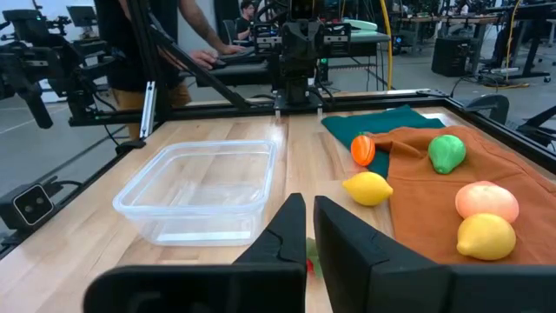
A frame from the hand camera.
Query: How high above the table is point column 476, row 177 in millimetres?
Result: 15 mm
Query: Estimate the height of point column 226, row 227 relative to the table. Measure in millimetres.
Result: 30 mm
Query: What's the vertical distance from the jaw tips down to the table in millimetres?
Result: 171 mm
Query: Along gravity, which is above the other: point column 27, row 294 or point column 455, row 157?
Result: point column 455, row 157
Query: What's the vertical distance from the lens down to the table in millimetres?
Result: 240 mm
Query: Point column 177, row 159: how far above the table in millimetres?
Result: 53 mm
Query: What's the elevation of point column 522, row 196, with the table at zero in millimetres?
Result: 20 mm
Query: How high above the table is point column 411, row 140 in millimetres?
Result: 23 mm
